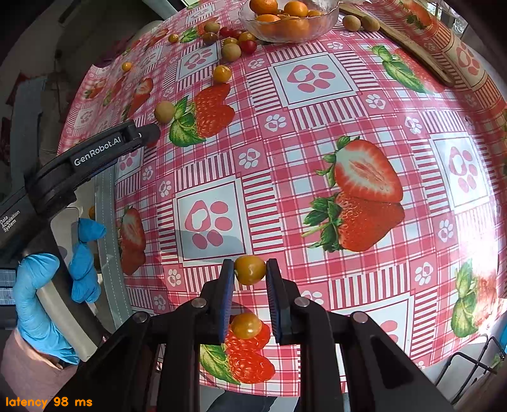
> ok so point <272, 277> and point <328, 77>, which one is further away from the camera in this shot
point <328, 77>
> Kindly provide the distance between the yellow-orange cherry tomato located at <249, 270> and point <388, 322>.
0.120 metres
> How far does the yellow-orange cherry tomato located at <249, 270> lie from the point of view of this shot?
0.115 metres
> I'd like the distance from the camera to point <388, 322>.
0.106 metres
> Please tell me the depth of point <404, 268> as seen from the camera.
0.108 metres
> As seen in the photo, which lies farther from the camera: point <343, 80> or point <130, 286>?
point <130, 286>
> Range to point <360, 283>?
0.120 metres
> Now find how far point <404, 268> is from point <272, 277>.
0.106 metres
